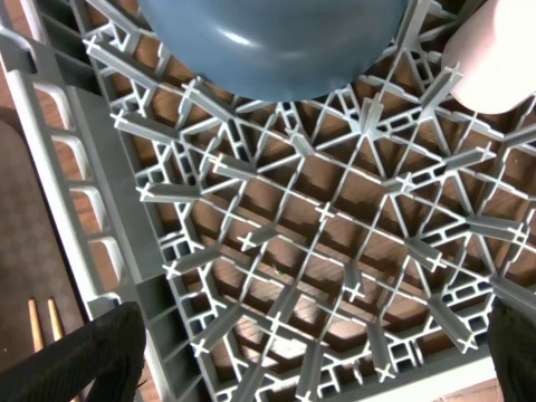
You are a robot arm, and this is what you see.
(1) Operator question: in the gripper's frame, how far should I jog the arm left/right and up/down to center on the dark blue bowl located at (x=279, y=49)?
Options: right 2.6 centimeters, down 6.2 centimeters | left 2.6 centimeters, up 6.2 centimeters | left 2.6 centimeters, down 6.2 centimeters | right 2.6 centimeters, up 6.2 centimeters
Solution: left 2.6 centimeters, up 6.2 centimeters
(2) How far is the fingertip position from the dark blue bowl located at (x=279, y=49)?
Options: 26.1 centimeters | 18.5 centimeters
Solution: 18.5 centimeters
